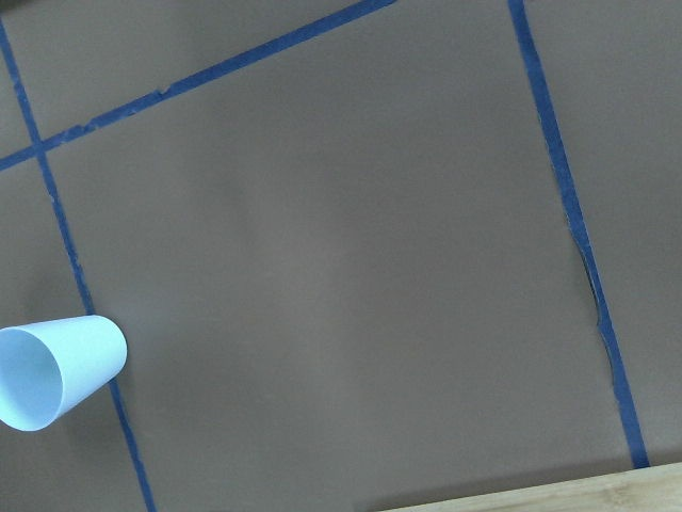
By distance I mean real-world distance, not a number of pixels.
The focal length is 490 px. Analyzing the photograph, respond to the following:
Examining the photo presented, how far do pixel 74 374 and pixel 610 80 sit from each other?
0.42m

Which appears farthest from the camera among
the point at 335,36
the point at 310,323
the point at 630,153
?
the point at 310,323

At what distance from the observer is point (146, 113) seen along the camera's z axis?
0.39m

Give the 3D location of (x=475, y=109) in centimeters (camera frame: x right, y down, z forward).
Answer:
(9.0, -9.8, 33.4)

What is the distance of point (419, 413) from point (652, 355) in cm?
16.2

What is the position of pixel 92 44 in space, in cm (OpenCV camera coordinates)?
(-20.3, -17.1, 39.9)

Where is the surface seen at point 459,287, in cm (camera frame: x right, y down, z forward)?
(8.3, 2.3, 34.9)

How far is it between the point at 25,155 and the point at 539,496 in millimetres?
495

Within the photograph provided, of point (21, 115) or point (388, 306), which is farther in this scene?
point (21, 115)

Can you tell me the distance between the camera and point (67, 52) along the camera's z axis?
0.41m

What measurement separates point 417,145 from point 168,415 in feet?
0.99

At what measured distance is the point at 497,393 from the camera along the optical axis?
1.152ft

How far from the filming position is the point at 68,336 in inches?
14.79

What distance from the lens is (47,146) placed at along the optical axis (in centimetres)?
42.1

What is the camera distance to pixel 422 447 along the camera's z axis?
1.211 ft

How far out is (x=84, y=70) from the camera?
40.3cm

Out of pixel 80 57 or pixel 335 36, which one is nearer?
pixel 335 36

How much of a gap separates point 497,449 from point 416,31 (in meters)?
0.30

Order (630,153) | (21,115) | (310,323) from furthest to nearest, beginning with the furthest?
(21,115)
(310,323)
(630,153)

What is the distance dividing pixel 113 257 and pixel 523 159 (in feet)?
1.09

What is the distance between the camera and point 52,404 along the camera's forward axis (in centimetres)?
38.7

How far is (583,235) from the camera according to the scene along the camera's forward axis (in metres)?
0.33
